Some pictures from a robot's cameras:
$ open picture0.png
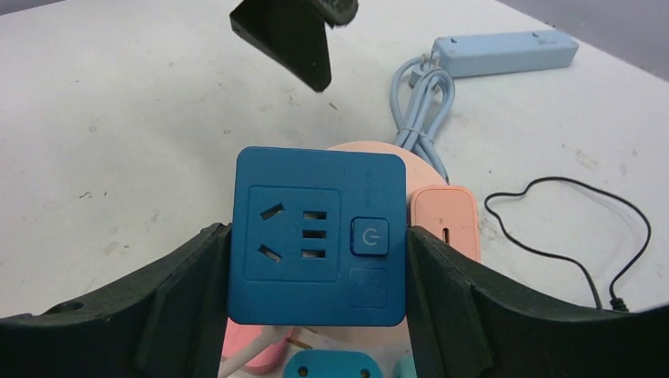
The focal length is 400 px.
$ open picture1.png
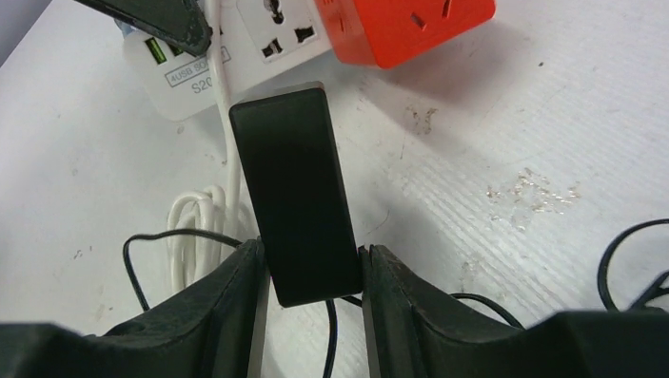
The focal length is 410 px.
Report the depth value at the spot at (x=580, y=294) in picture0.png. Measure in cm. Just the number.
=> 28.5
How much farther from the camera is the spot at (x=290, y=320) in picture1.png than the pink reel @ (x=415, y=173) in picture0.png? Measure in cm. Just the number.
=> 3.3
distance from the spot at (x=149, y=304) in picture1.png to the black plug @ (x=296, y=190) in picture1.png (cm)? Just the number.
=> 19.5
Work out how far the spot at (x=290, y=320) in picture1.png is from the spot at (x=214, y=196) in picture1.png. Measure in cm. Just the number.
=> 9.0
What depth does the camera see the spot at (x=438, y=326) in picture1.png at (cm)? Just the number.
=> 7.2
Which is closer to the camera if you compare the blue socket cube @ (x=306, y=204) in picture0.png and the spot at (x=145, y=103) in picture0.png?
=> blue socket cube @ (x=306, y=204) in picture0.png
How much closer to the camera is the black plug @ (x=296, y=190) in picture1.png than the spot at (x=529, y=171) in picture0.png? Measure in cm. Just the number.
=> 23.4
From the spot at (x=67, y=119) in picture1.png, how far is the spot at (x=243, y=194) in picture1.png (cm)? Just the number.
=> 25.9
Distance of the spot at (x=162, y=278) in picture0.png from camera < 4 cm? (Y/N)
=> N
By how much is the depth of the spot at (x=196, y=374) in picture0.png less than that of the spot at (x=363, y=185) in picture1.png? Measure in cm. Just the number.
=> 12.8
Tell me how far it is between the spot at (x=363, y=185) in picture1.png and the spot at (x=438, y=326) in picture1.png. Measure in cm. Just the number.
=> 15.9
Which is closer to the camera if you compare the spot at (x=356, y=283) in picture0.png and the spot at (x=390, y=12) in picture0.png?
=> spot at (x=356, y=283) in picture0.png
